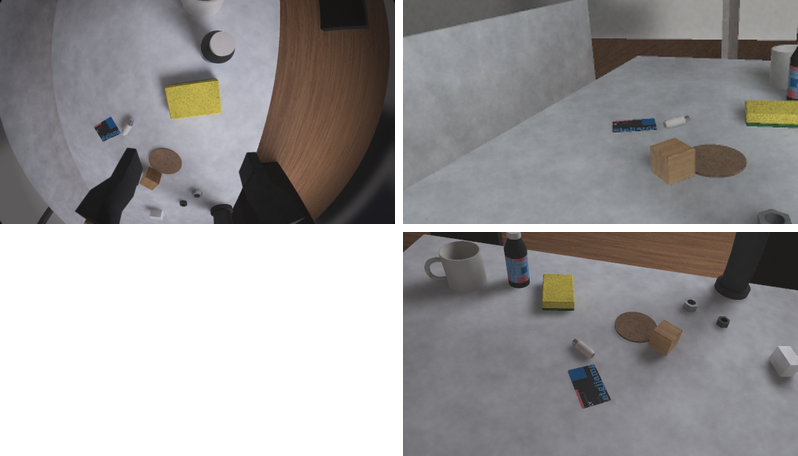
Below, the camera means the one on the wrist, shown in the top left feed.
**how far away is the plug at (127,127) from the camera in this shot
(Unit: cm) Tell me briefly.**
The plug at (127,127) sits 31.5 cm from the camera.

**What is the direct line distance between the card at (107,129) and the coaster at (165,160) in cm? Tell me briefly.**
Measured point to point, the card at (107,129) and the coaster at (165,160) are 18.9 cm apart.

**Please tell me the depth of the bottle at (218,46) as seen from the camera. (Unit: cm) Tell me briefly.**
The bottle at (218,46) sits 15.0 cm from the camera.

